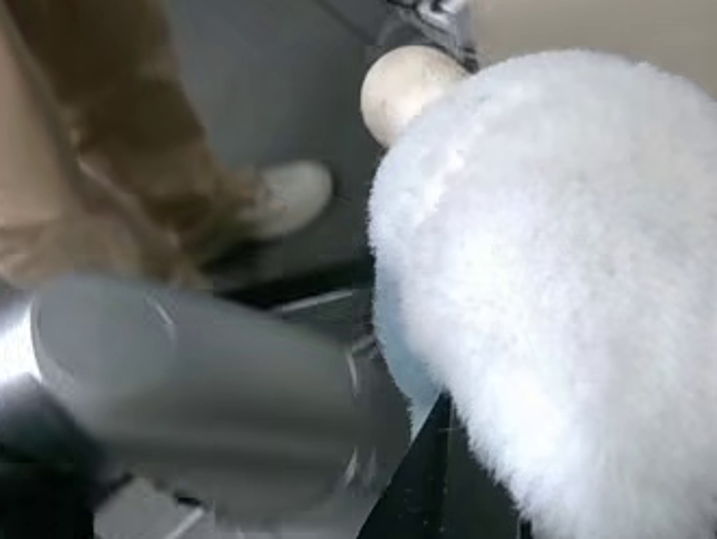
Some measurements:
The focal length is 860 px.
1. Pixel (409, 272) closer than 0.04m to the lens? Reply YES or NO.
NO
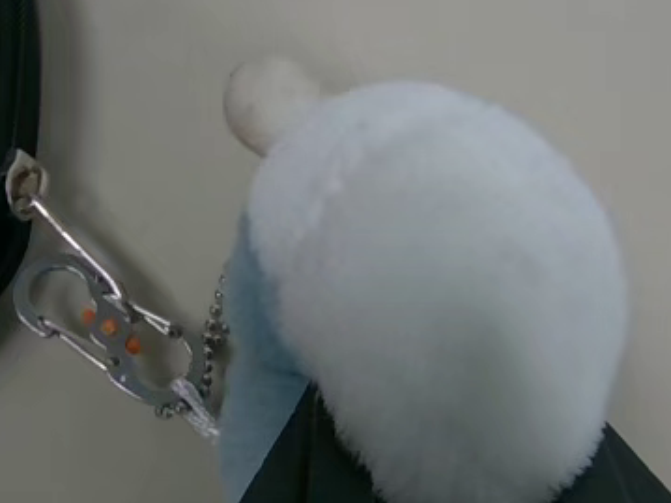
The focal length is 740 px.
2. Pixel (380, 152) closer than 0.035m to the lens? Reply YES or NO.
NO
